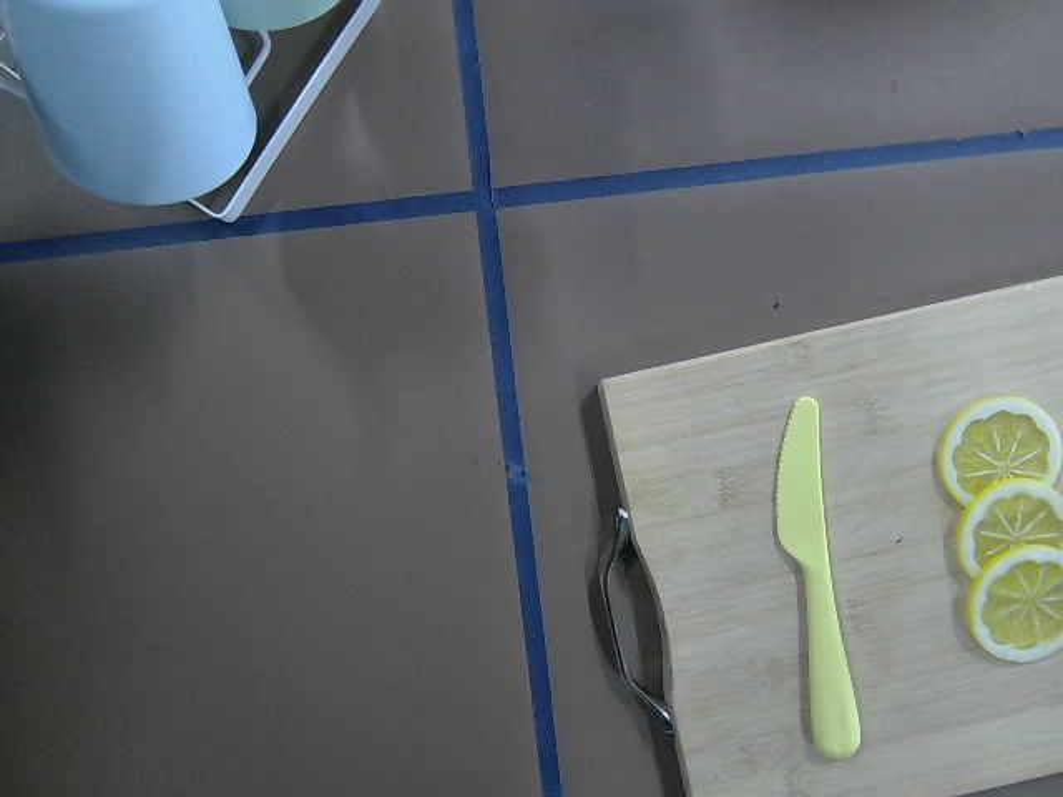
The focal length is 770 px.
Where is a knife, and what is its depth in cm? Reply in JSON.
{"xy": [799, 480], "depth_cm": 37.3}
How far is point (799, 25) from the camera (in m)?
0.38
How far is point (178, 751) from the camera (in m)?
0.38
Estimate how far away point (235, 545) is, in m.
0.38
